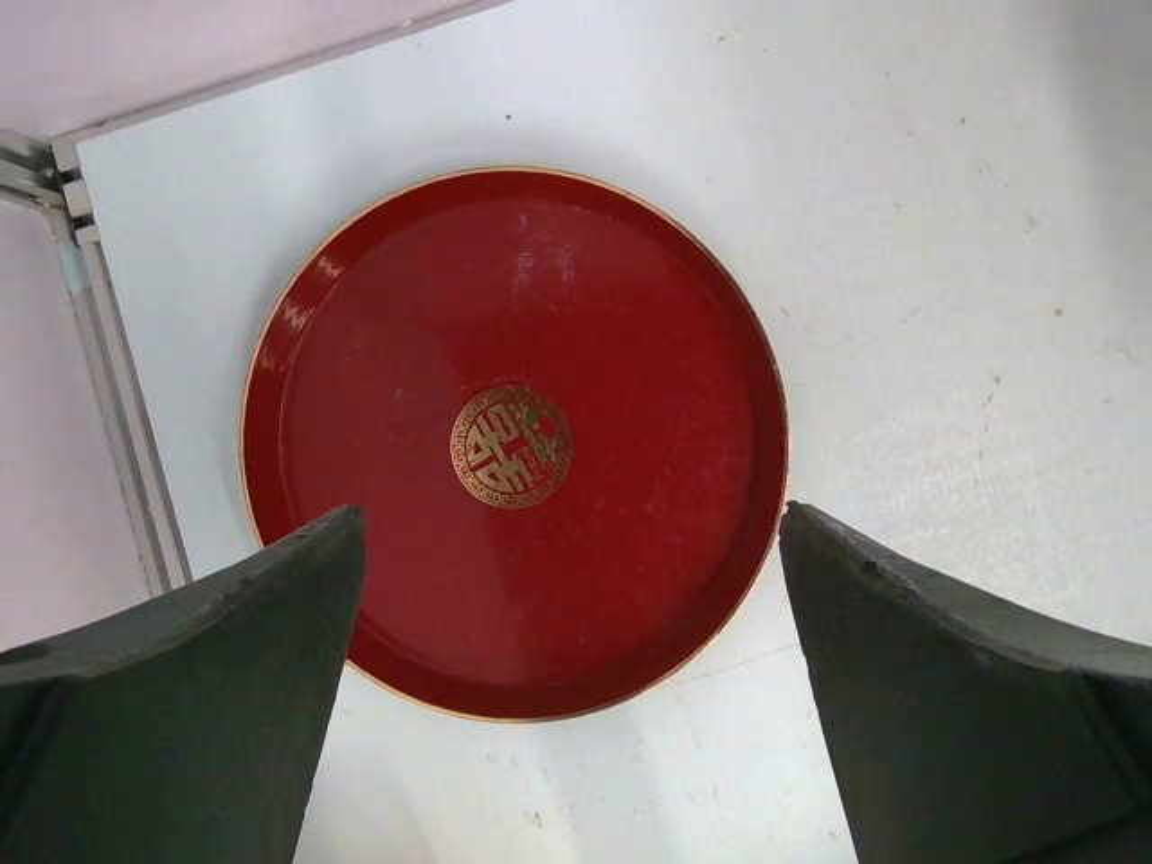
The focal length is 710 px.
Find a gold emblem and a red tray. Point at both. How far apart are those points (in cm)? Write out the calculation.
Gold emblem: pixel (513, 445), depth ≈ 40.4 cm
Red tray: pixel (594, 270), depth ≈ 39.4 cm
Difference in the image plane ≈ 10.8 cm
Depth difference = 40.4 - 39.4 = 1.0 cm
Straight-line distance = √(difference in the image plane² + depth difference²) = √(10.8² + 1.0²) = 10.8 cm
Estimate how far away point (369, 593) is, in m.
0.419
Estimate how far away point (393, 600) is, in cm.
41.8
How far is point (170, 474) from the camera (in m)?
0.429
